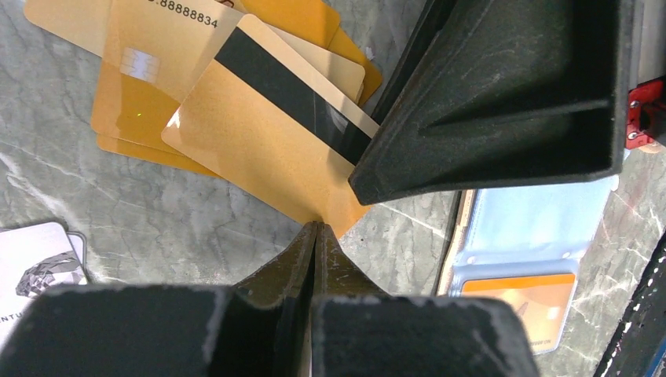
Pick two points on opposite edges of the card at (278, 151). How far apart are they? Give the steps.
True size ≈ 5.2 cm
Endpoints: (250, 192), (328, 80)
Apparent size = sqrt((328 - 250)^2 + (192 - 80)^2) = 136 px
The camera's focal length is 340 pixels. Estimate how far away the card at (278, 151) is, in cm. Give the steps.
Depth = focal length * true size / apparent size = 340 * 5.2 / 136 = 13.0 cm
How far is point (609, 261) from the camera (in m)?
0.232
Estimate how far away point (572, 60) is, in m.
0.088
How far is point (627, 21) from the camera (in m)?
0.072
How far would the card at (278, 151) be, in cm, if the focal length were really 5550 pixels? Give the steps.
Depth = focal length * true size / apparent size = 5550 * 5.2 / 136 = 212.2 cm
